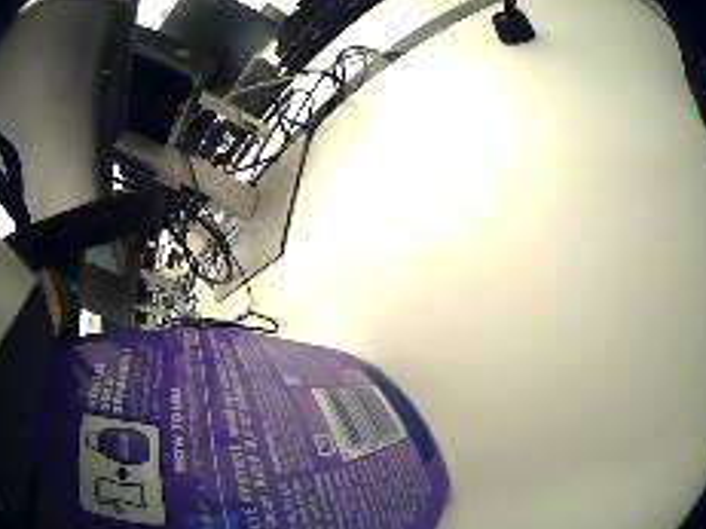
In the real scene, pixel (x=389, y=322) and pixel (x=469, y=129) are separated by 5 inches, point to point.
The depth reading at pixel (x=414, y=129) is 7 inches.
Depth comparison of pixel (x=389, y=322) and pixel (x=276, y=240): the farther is pixel (x=276, y=240).
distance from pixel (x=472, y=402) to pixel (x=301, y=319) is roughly 6 inches
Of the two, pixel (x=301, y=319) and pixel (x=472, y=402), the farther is pixel (x=301, y=319).
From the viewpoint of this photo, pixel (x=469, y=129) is 5 inches away.
